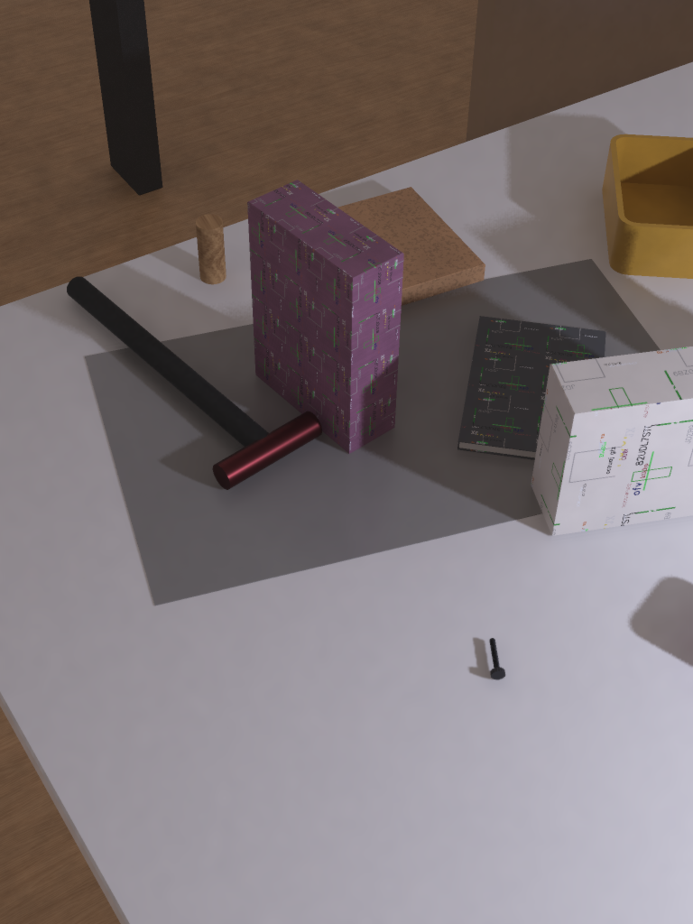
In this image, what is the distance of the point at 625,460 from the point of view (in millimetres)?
1127

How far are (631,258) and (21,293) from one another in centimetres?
144.9

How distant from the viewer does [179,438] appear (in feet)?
4.14

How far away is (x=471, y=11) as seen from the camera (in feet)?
11.12

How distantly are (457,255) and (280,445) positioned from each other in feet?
1.15

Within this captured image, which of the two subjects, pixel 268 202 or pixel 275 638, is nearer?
pixel 275 638

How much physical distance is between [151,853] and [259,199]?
57.0 cm

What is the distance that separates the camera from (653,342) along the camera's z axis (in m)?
1.37

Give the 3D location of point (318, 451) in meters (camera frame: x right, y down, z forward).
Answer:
(-0.026, -0.010, 1.252)

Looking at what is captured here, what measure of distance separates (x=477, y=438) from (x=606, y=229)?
39.4 cm

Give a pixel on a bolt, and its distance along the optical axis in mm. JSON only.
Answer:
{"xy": [496, 669], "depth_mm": 1062}

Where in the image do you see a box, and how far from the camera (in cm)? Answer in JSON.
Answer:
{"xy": [326, 312], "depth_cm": 116.3}

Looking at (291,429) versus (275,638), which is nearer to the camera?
(275,638)

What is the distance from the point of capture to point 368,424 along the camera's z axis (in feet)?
4.08

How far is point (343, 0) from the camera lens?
3.42 metres

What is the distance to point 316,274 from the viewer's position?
1146 mm

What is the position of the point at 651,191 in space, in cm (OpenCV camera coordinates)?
(36.2, -32.1, 156.6)

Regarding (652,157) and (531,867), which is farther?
(652,157)

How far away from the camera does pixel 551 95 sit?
290.4 centimetres
